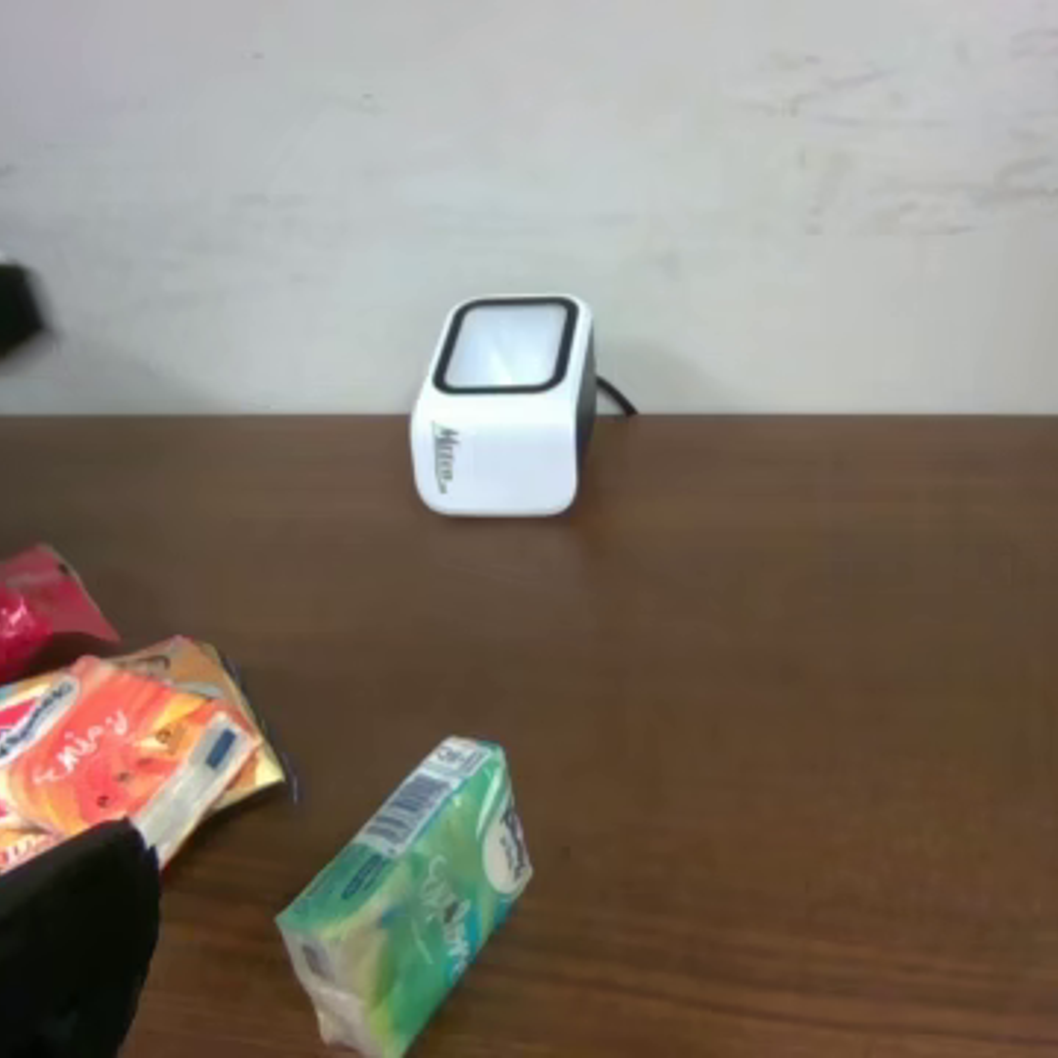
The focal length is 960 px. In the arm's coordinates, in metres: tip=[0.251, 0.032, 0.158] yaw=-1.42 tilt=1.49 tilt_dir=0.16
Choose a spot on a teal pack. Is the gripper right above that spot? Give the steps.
Teal pack: pixel (404, 906)
Where the gripper would land: below the image
Gap right in the image ≈ -0.063 m
Gap up in the image ≈ 0.100 m
Image right, in the arm's axes = (cos(yaw), sin(yaw)) = (cos(-1.42), sin(-1.42)) = (0.150, -0.989)
Image up, in the arm's axes = (-sin(yaw), cos(yaw)) = (0.989, 0.150)
Move = gap right · image right + gap up · image up = -0.063 · (0.150, -0.989) + 0.100 · (0.989, 0.150) = (0.089, 0.077) m
Target = tip + move = (0.251, 0.032) + (0.089, 0.077) = (0.340, 0.109) m
Length of the move = √(0.089² + 0.077²) = 0.118 m
Lined up (within 0.02 m)? 0.118 ≥ 0.02, so no
